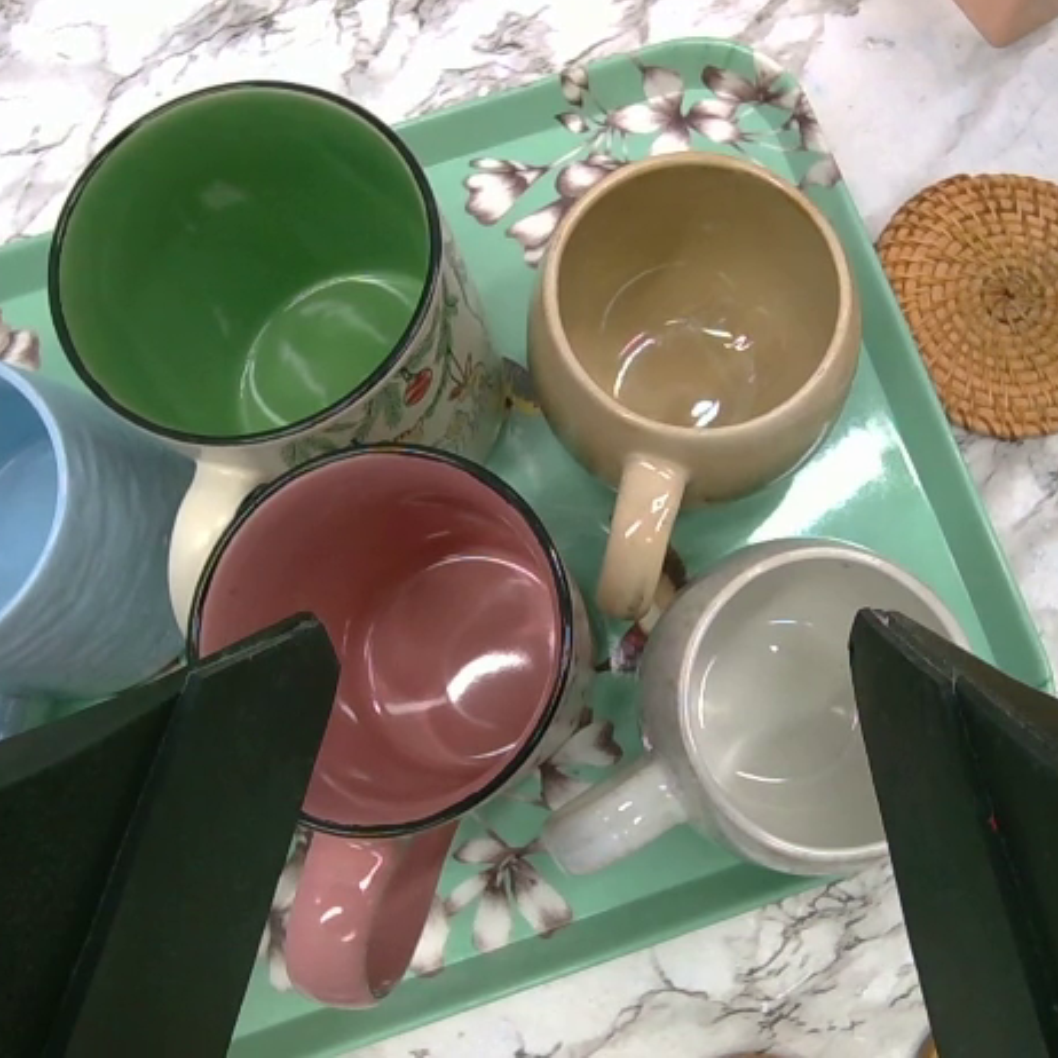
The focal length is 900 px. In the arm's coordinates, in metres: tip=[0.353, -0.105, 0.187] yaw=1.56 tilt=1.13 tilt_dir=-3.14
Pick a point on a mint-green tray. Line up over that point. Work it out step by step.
Mint-green tray: pixel (511, 159)
Spot straight below the gripper: (623, 695)
Error right in the picture ~ -0.043 m
Error up in the picture ~ 0.208 m
Picture right, in the arm's axes = (cos(yaw), sin(yaw)) = (cos(1.56), sin(1.56)) = (0.011, 1.000)
Picture up, in the arm's axes = (-sin(yaw), cos(yaw)) = (-1.000, 0.011)
Move = error right * picture right + error up * picture up = -0.043 * (0.011, 1.000) + 0.208 * (-1.000, 0.011) = (-0.208, -0.041) m
Goal = tip + move = (0.353, -0.105) + (-0.208, -0.041) = (0.145, -0.146) m
Distance to move = sqrt((-0.208)**2 + (-0.041)**2) = 0.212 m
Lined up before moving (within 0.02 m)? 0.212 >= 0.02, so no
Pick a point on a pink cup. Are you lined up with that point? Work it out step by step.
Pink cup: pixel (445, 598)
Spot straight below the gripper: (623, 695)
Error right in the picture ~ -0.060 m
Error up in the picture ~ 0.031 m
Picture right, in the arm's axes = (cos(yaw), sin(yaw)) = (cos(1.56), sin(1.56)) = (0.011, 1.000)
Picture up, in the arm's axes = (-sin(yaw), cos(yaw)) = (-1.000, 0.011)
Move = error right * picture right + error up * picture up = -0.060 * (0.011, 1.000) + 0.031 * (-1.000, 0.011) = (-0.032, -0.060) m
Goal = tip + move = (0.353, -0.105) + (-0.032, -0.060) = (0.321, -0.165) m
Distance to move = sqrt((-0.032)**2 + (-0.060)**2) = 0.068 m
Lined up (within 0.02 m)? 0.068 >= 0.02, so no
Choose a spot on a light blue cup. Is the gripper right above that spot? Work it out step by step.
Light blue cup: pixel (33, 502)
Spot straight below the gripper: (623, 695)
Error right in the picture ~ -0.210 m
Error up in the picture ~ 0.067 m
Picture right, in the arm's axes = (cos(yaw), sin(yaw)) = (cos(1.56), sin(1.56)) = (0.011, 1.000)
Picture up, in the arm's axes = (-sin(yaw), cos(yaw)) = (-1.000, 0.011)
Move = error right * picture right + error up * picture up = -0.210 * (0.011, 1.000) + 0.067 * (-1.000, 0.011) = (-0.069, -0.209) m
Goal = tip + move = (0.353, -0.105) + (-0.069, -0.209) = (0.284, -0.314) m
Distance to move = sqrt((-0.069)**2 + (-0.209)**2) = 0.220 m
Lined up (within 0.02 m)? 0.220 >= 0.02, so no
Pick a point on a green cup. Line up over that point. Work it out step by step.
Green cup: pixel (266, 301)
Spot straight below the gripper: (623, 695)
Error right in the picture ~ -0.122 m
Error up in the picture ~ 0.133 m
Picture right, in the arm's axes = (cos(yaw), sin(yaw)) = (cos(1.56), sin(1.56)) = (0.011, 1.000)
Picture up, in the arm's axes = (-sin(yaw), cos(yaw)) = (-1.000, 0.011)
Move = error right * picture right + error up * picture up = -0.122 * (0.011, 1.000) + 0.133 * (-1.000, 0.011) = (-0.134, -0.121) m
Goal = tip + move = (0.353, -0.105) + (-0.134, -0.121) = (0.219, -0.226) m
Distance to move = sqrt((-0.134)**2 + (-0.121)**2) = 0.181 m
Lined up before moving (within 0.02 m)? 0.181 >= 0.02, so no
